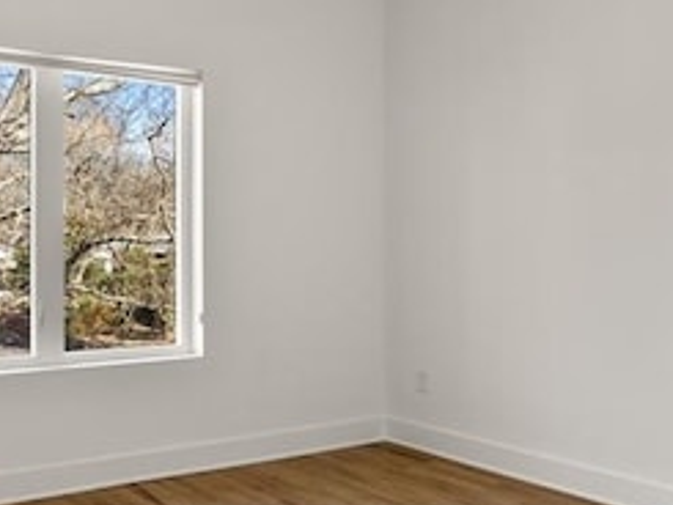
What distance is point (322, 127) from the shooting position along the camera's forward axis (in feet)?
15.9

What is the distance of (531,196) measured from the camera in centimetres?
445

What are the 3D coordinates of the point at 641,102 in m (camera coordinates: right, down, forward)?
(1.29, -0.66, 4.02)

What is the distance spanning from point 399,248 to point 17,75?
2396 mm

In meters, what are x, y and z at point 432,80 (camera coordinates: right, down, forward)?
(0.50, -0.96, 4.89)

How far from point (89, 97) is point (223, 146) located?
30.2 inches

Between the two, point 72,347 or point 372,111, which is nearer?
point 72,347

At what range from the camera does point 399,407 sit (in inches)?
200

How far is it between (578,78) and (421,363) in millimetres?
1733

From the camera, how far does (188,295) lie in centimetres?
437

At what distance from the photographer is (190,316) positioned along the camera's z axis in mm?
4370

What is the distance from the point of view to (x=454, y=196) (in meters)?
4.79

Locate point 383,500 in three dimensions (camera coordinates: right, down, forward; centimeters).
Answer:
(19, 112, 393)

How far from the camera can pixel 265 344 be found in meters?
4.57

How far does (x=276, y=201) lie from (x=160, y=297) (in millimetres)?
837

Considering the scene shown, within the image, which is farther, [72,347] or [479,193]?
[479,193]

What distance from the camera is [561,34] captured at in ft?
14.1

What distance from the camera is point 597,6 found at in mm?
4164

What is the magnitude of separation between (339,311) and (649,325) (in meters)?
1.62

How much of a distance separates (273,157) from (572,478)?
84.9 inches
